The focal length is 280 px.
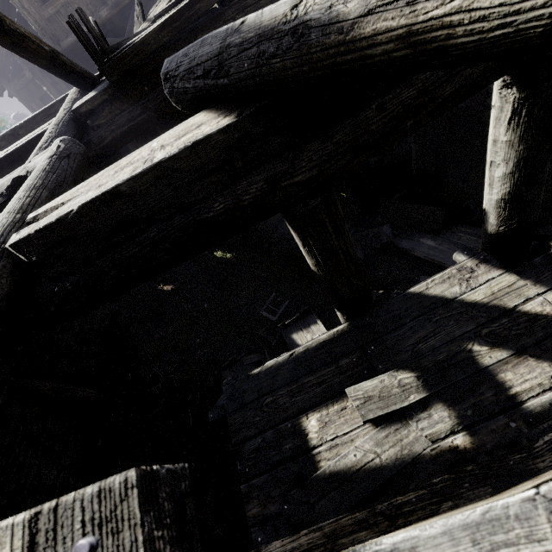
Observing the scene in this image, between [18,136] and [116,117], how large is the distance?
3.84 metres

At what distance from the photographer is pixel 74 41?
36.7 ft

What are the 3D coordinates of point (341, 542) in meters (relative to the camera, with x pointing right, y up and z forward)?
(0.20, -0.80, 0.83)

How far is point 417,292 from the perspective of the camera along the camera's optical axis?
148 inches

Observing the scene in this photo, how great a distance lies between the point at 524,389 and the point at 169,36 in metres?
6.62

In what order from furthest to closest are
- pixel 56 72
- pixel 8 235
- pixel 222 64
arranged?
pixel 56 72 > pixel 8 235 > pixel 222 64

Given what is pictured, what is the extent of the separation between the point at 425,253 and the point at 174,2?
6775 mm

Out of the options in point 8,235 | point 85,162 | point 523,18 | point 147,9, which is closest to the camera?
point 523,18

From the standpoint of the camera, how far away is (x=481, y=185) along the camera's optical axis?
755 cm

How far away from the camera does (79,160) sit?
3.59 m

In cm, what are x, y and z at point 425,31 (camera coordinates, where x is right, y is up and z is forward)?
(56, 92, 104)

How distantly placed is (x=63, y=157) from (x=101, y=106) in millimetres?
2194

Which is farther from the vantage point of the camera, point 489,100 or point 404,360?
point 489,100

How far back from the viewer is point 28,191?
2.68m

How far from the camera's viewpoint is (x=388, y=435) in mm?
2984

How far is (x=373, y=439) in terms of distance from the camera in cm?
299

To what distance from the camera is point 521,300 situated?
3.24 m

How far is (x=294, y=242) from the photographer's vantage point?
351 inches

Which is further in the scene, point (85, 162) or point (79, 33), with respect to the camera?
point (79, 33)

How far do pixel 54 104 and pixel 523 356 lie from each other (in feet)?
32.3

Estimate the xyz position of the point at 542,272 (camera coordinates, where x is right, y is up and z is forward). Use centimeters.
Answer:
(321, 4, 332)

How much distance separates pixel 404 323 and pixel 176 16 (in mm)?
5577

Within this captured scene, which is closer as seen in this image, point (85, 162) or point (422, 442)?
point (422, 442)
